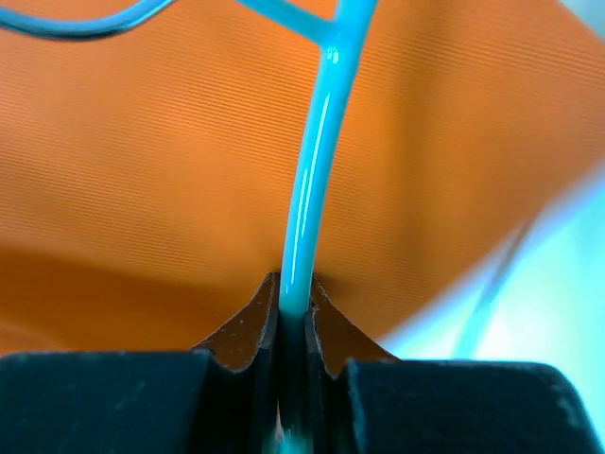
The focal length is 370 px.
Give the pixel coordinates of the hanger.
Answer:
[312,170]

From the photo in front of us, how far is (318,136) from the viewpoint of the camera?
3.67 inches

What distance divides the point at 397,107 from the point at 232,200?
0.066 meters

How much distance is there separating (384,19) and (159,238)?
108mm

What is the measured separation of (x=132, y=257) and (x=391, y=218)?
0.328 feet

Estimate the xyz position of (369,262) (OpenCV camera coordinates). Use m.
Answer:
(0.026, 0.013, 0.144)

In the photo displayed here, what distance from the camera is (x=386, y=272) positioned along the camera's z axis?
5.81 inches

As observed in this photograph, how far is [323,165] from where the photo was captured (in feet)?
0.312

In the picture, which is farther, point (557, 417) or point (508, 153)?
point (508, 153)

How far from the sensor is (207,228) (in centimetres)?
13.8

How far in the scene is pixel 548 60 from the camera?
120mm

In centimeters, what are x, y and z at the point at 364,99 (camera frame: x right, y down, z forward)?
(2.1, -4.3, 12.3)

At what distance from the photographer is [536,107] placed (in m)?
0.125

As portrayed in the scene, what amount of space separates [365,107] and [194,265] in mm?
86

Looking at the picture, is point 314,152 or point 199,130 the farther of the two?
point 199,130

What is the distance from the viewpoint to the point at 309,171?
9.5 centimetres

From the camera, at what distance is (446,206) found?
0.137 metres

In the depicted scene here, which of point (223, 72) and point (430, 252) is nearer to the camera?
point (223, 72)
